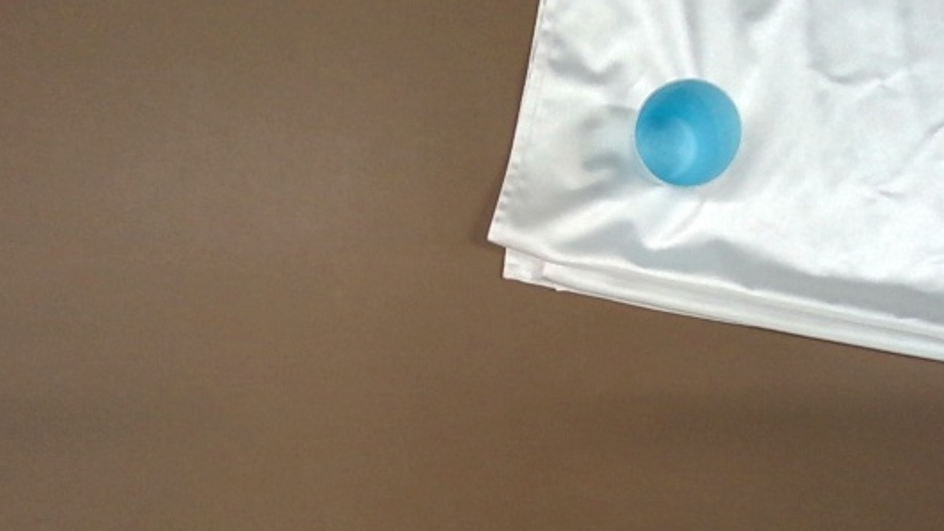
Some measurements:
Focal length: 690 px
Determine the physical width of the blue cup. No need to be exact. Write numbers in words.
Seven centimetres.
what is distance of the blue cup to the camera
No need to be exact. Write numbers in words.
Forty-nine centimetres.
